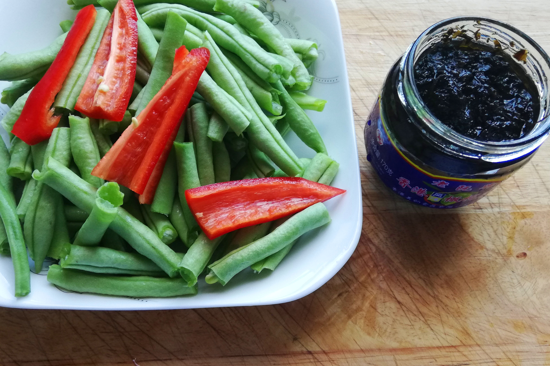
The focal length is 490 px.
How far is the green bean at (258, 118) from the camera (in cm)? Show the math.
Endpoints: (204, 33), (300, 174)
Real span: about 8.0 cm
Span in the image = sqrt((300 - 204)^2 + (174 - 33)^2) = 171 px
Distance = focal length * real span / span in the image = 490 * 8.0 / 171 = 22.9 cm
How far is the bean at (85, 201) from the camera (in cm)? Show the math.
Endpoints: (47, 169), (178, 265)
Real span: about 7.2 cm
Span in the image = sqrt((178 - 47)^2 + (265 - 169)^2) = 162 px
Distance = focal length * real span / span in the image = 490 * 7.2 / 162 = 21.8 cm
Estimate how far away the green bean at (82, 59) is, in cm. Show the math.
Endpoints: (104, 8), (62, 112)
Real span: about 5.4 cm
Span in the image = sqrt((104 - 62)^2 + (112 - 8)^2) = 112 px
Distance = focal length * real span / span in the image = 490 * 5.4 / 112 = 23.6 cm
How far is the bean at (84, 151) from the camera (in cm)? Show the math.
Endpoints: (76, 116), (97, 188)
Real span: about 3.4 cm
Span in the image = sqrt((97 - 76)^2 + (188 - 116)^2) = 75 px
Distance = focal length * real span / span in the image = 490 * 3.4 / 75 = 22.2 cm
